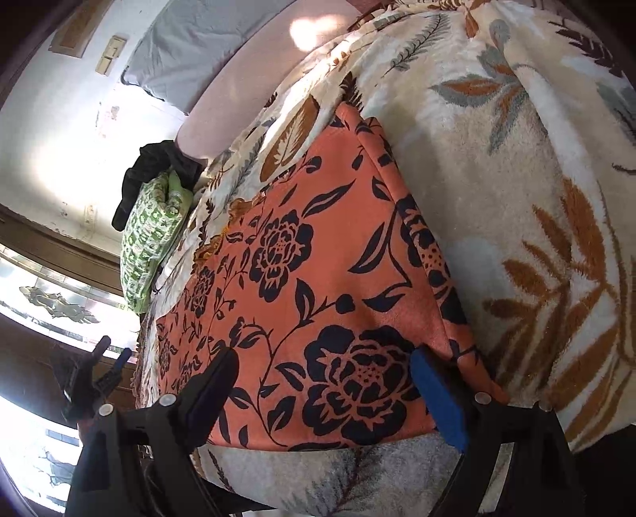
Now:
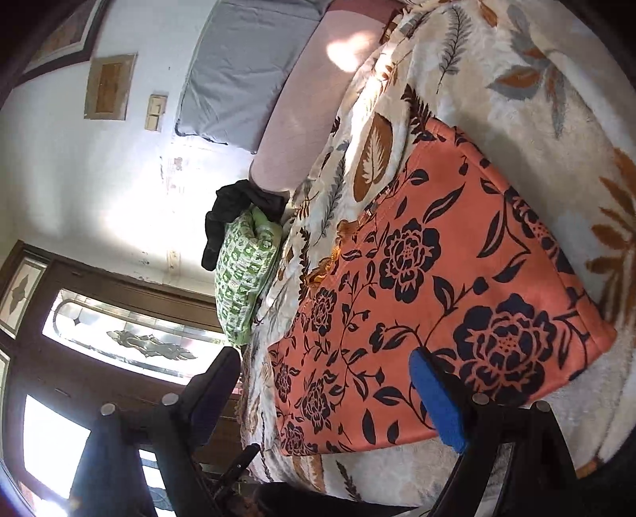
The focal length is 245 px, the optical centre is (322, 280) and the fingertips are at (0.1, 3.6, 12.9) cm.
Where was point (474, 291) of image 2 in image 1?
[336, 307]
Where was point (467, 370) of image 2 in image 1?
[316, 393]
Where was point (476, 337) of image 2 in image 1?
[331, 359]
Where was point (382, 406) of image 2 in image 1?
[234, 406]
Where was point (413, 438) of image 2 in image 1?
[261, 446]
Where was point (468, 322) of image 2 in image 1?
[323, 341]
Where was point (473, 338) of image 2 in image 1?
[327, 359]
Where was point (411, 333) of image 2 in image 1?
[264, 336]
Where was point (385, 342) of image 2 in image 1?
[241, 339]
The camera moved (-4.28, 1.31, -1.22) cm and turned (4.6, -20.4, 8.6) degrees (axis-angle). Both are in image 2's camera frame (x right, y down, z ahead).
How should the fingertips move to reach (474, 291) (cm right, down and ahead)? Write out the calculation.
Match in image 1: (336, 307)
Lens distortion: too large to triangulate
Estimated depth ~ 13.4 cm
Right of the camera ~ 9.6 cm
Down from the camera ~ 0.7 cm
From the fingertips = (right, down, depth) - fingertips = (9.6, 0.7, 13.4) - (0.1, 3.6, 12.9) = (9.5, -2.9, 0.5) cm
Between the fingers? no
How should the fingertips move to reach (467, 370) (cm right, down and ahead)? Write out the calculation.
Match in image 1: (316, 393)
Lens distortion: too large to triangulate
Estimated depth ~ 12.6 cm
Right of the camera ~ 9.0 cm
Down from the camera ~ 5.7 cm
From the fingertips = (right, down, depth) - fingertips = (9.0, 5.7, 12.6) - (0.1, 3.6, 12.9) = (8.9, 2.1, -0.3) cm
Between the fingers? no
